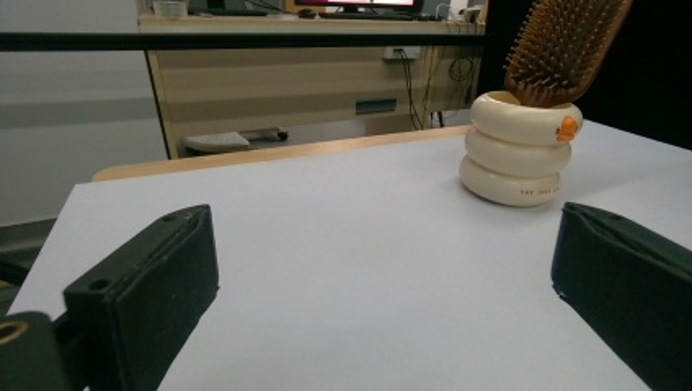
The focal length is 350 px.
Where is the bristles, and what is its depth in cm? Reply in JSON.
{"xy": [563, 41], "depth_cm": 32.8}
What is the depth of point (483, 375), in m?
0.19
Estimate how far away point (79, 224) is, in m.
0.30
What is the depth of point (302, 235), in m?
0.30
